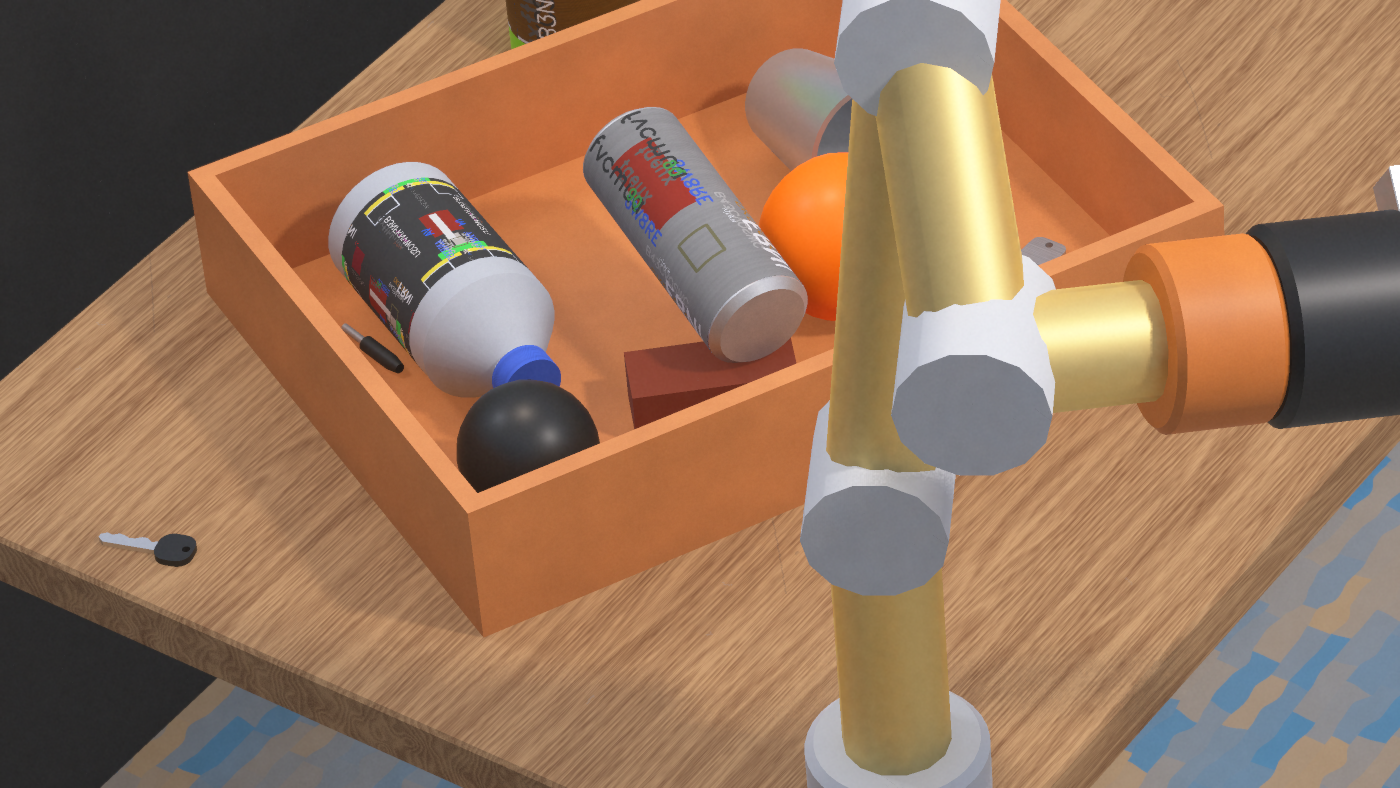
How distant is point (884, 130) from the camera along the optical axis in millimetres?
2215

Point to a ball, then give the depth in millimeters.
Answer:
[521, 432], 2613 millimeters

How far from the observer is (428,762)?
2573 millimetres

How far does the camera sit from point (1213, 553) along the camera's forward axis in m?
2.61

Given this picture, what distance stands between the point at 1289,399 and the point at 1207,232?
0.48m

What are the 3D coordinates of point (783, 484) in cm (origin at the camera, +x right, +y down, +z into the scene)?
(3.9, 4.2, 264.4)

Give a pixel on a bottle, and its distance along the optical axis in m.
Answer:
(443, 281), 2.692 m

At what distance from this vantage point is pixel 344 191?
280.5 centimetres

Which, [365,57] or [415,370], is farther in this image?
[365,57]

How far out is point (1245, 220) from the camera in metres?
2.80

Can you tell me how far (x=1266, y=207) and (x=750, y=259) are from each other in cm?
29.2

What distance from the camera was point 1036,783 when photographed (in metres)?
2.50

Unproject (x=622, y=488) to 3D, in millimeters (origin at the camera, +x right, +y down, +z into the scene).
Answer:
(-35, 43, 2594)

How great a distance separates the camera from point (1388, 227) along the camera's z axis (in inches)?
87.81

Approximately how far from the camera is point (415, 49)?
2954 mm

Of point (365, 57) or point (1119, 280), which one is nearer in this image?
point (1119, 280)

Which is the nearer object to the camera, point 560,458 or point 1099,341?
point 1099,341

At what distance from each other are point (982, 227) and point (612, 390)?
1.813ft

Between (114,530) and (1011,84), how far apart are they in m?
0.50
